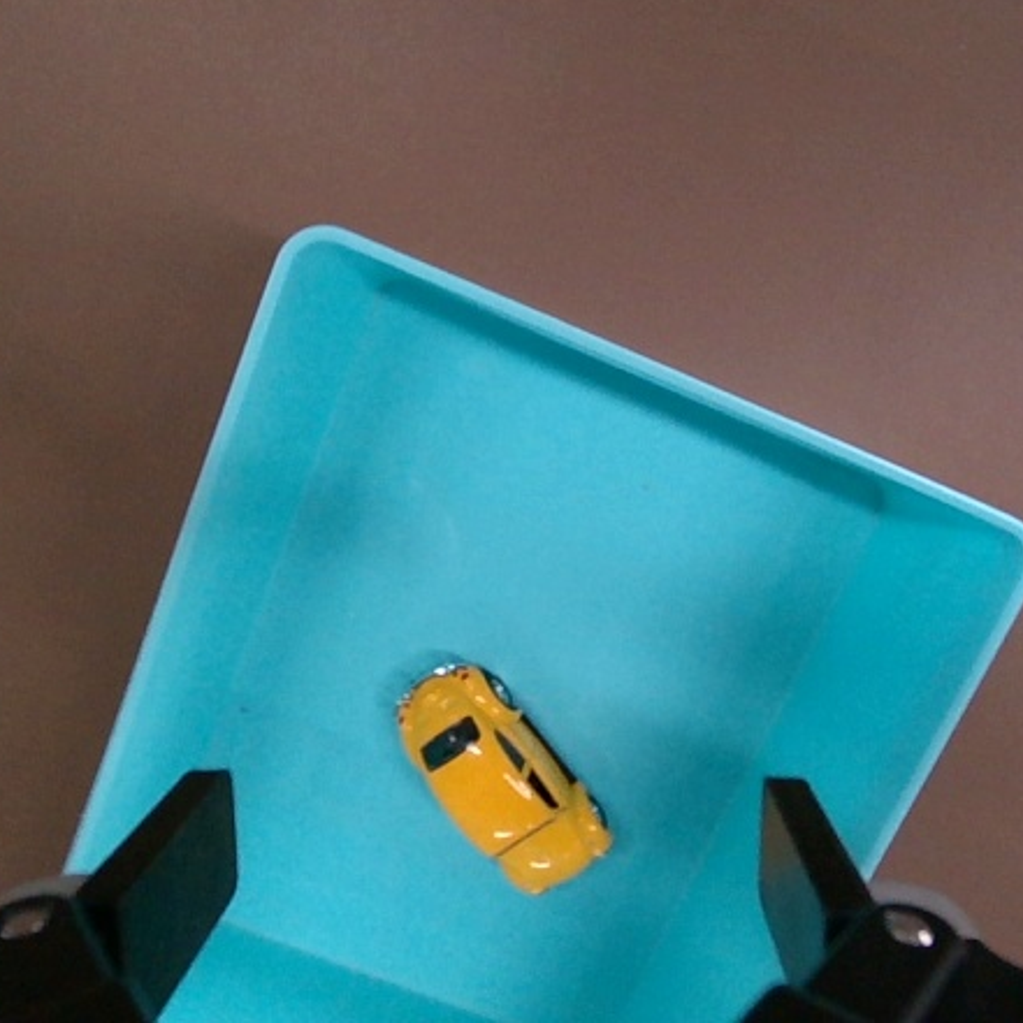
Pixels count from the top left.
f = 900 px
Prompt: Say someone nudges the turquoise bin seen at [722, 599] straight toward the middle of the picture. Would it slide left or right?
Response: Left.

Prompt: If an object sitting exactly at the photo's centre swapped places with the turquoise bin seen at [722, 599], which way would the turquoise bin seen at [722, 599] move, left or right?
Response: Left.

